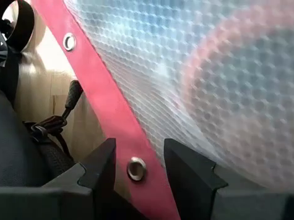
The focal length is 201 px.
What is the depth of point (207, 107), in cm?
9.4
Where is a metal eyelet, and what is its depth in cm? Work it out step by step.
Pixel: (137, 168)
Endpoints: (136, 157), (136, 181)
Size in pixels = 181 - 157 = 24 px
Real size ≈ 1.4 cm
Depth = focal length × real size / size in pixels = 201 × 1.4 / 24 = 11.7 cm
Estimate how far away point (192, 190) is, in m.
0.075
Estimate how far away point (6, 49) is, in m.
0.252
